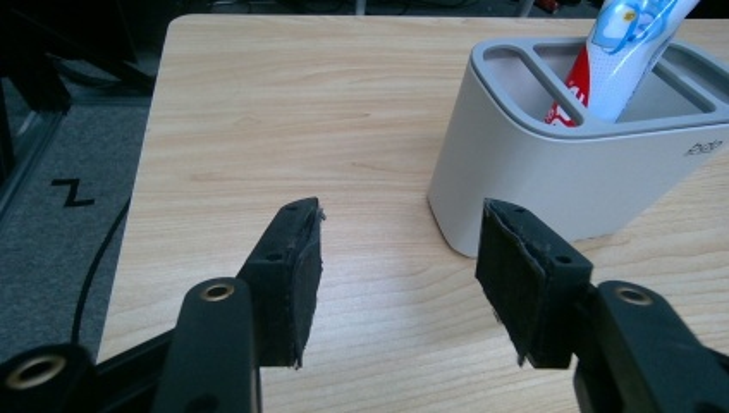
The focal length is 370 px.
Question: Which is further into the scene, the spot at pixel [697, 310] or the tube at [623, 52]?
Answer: spot at pixel [697, 310]

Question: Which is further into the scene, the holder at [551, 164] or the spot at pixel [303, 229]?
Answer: holder at [551, 164]

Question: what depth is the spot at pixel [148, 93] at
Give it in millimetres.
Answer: 1191

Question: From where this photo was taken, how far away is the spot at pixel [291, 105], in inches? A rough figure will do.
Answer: 13

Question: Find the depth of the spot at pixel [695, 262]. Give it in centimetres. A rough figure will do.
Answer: 27

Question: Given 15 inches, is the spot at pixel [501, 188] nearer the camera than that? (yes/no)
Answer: Yes

